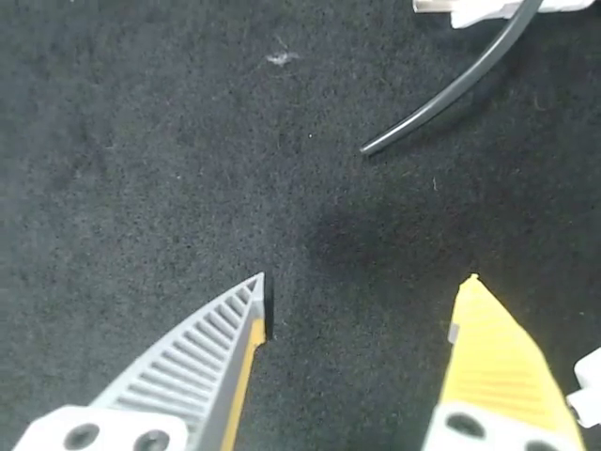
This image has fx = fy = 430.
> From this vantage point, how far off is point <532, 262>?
0.151 m.
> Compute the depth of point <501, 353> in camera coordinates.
0.092 m.
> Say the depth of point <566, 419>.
0.076 m.
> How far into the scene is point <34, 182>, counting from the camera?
0.151 m.
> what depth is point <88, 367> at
0.163 m.
